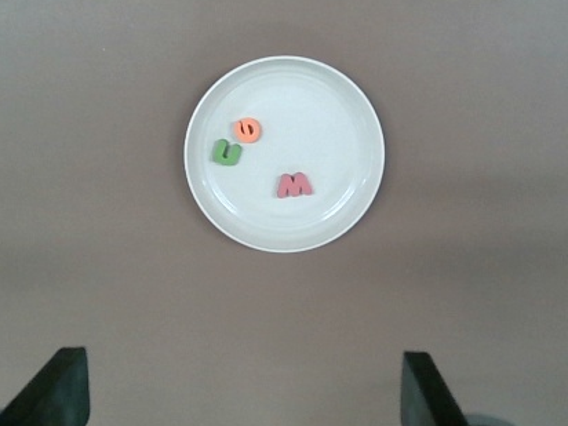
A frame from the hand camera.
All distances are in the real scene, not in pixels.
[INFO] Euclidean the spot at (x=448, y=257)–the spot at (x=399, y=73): 20.5 cm
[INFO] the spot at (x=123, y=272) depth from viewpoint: 58.3 cm
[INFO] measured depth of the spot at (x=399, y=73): 52.8 cm
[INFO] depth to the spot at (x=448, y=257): 58.3 cm
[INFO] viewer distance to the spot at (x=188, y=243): 57.5 cm
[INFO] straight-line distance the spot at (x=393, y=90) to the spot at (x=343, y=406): 36.3 cm
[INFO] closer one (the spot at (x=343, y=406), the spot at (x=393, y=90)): The spot at (x=393, y=90)
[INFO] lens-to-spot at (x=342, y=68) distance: 52.5 cm
